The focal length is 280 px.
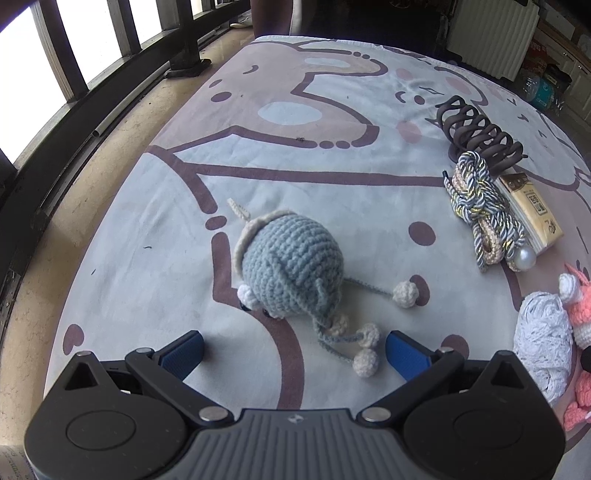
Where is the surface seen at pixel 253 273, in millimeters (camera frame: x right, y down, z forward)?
(-19, 1, 127)

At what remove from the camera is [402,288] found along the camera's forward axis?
151 mm

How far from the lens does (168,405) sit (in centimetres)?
6.1

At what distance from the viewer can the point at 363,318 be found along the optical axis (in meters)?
0.155

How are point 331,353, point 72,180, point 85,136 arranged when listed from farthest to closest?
1. point 72,180
2. point 85,136
3. point 331,353

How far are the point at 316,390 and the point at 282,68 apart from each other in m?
0.376

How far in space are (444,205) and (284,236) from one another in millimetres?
146

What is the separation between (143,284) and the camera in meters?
0.167

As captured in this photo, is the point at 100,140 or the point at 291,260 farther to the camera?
the point at 100,140

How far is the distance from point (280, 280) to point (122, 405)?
0.078 meters

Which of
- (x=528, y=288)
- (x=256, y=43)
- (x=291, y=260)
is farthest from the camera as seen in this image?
(x=256, y=43)

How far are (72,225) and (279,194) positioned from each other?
272 millimetres

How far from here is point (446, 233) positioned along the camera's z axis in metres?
0.181

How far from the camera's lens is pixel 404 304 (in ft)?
0.495

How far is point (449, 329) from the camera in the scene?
151 mm

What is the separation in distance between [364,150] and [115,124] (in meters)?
0.412

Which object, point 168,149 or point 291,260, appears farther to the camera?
point 168,149

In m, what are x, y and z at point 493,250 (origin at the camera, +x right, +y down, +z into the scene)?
(0.137, -0.013, 0.153)

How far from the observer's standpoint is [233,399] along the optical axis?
13.6 cm

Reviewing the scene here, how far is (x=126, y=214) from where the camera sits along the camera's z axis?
19.7cm

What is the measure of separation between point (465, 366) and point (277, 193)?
16.4 centimetres

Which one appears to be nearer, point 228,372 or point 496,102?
point 228,372

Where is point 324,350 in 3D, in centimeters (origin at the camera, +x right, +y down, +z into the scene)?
(1.7, 4.5, 14.8)
